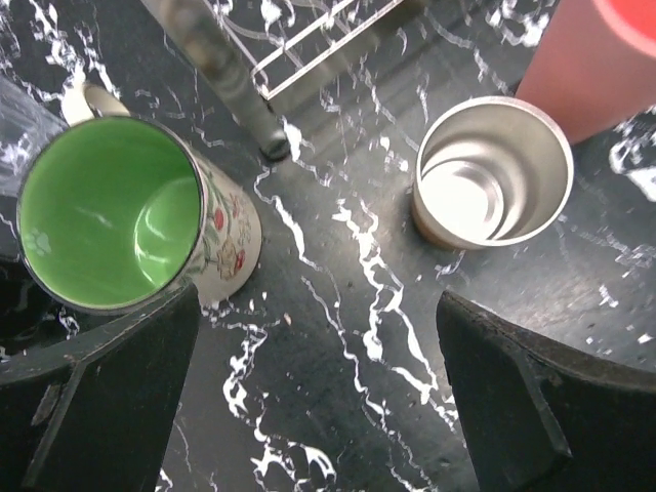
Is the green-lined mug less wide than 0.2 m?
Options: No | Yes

Yes

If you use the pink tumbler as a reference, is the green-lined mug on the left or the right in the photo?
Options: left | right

left

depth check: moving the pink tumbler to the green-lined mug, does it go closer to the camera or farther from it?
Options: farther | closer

farther

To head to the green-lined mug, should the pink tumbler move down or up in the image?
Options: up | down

down

